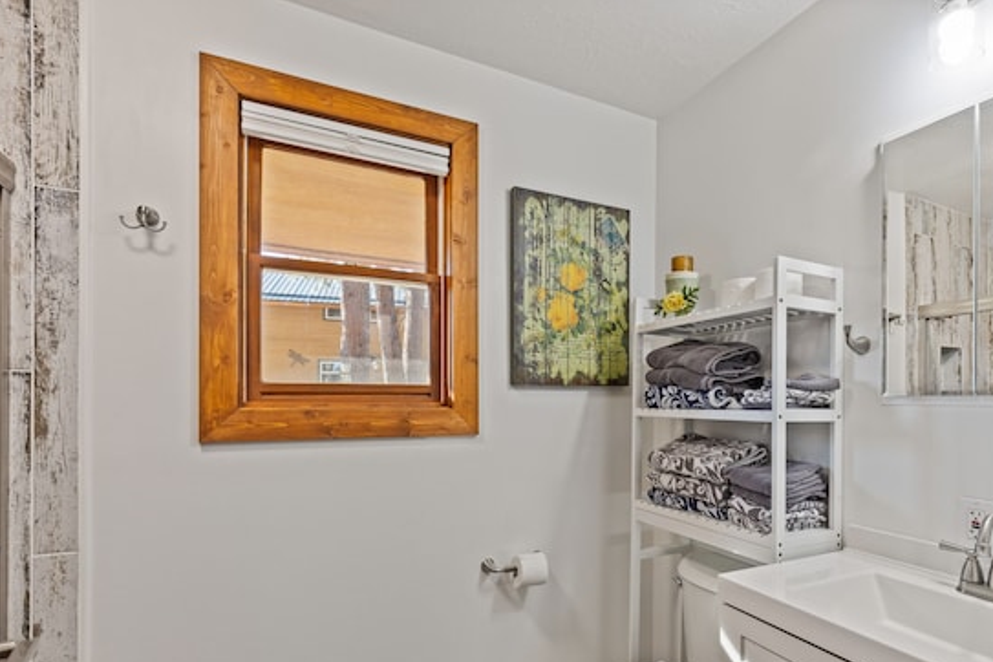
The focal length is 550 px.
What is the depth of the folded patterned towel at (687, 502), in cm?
175.1
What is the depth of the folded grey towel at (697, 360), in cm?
167.5
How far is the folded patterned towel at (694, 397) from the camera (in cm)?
172.1
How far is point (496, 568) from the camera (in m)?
1.924
